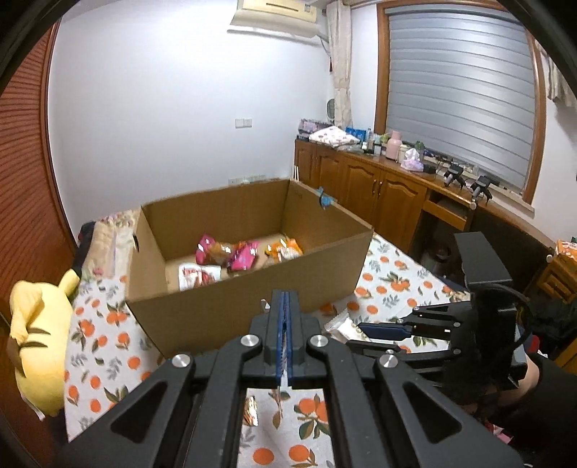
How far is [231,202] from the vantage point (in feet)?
1.35

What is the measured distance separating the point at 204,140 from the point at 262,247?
1.79 meters

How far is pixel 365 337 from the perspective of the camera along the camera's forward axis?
0.21 m

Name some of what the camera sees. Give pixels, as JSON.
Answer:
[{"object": "open cardboard box", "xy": [252, 310]}, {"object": "yellow plush toy", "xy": [39, 331]}]

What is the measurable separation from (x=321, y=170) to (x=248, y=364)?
2.11 meters

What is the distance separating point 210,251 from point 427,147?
6.038 feet

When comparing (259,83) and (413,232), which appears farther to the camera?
(259,83)

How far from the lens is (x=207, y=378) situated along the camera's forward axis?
0.200 ft

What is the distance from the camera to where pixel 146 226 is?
0.32m

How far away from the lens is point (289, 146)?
7.459ft

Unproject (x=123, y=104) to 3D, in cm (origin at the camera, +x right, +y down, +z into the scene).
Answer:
(-138.0, -113.1, 121.8)

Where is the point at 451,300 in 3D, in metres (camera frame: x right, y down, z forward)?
(0.312, 0.118, 0.324)

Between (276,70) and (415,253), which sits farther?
(276,70)

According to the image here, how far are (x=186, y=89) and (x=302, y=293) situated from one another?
2.02 meters

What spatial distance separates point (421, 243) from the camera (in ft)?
4.70

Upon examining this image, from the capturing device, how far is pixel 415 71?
4.014 ft

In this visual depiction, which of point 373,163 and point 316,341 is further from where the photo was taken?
point 373,163

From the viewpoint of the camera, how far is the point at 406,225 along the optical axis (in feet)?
4.47
